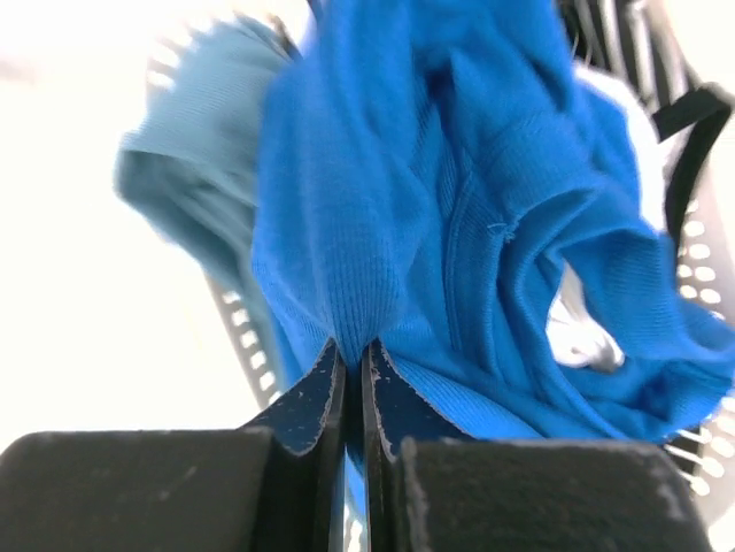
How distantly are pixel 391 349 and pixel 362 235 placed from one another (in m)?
0.038

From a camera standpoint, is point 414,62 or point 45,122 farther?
point 45,122

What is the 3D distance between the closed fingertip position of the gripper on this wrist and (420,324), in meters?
0.027

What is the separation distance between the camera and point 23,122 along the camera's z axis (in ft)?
0.901

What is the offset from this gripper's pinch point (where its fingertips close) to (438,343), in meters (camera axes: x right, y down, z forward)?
(0.030, 0.004, 0.021)

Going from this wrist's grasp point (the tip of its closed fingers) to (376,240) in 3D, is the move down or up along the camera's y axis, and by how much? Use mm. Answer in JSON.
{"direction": "up", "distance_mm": 31}

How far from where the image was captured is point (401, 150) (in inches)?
6.04

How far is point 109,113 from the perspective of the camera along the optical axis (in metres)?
0.267

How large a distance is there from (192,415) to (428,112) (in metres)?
0.248

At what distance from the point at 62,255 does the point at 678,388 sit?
0.362 meters

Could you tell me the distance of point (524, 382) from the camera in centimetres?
18.5

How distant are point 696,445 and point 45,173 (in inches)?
15.82

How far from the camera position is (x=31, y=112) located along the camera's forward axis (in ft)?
0.896

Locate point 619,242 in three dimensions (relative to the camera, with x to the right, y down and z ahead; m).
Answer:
(0.088, -0.013, 0.156)

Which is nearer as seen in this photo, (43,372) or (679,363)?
(679,363)

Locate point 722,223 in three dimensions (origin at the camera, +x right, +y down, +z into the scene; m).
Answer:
(0.161, -0.025, 0.201)

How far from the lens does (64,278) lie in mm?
289

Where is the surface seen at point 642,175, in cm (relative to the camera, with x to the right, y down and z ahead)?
(10.4, -3.9, 16.8)

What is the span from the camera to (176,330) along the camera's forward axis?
0.278 m

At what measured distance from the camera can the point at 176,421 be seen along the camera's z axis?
30.2 centimetres

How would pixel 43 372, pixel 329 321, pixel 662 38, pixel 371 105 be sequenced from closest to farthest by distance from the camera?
pixel 329 321 → pixel 371 105 → pixel 662 38 → pixel 43 372

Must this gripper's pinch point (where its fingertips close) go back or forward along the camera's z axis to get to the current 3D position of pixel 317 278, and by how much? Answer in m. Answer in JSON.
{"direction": "back", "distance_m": 0.020}

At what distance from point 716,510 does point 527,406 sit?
129mm

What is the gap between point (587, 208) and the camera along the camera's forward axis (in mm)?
145

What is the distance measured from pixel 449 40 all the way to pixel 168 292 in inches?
8.33

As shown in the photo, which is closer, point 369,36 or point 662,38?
point 369,36

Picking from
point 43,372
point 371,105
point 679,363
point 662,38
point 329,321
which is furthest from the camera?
point 43,372
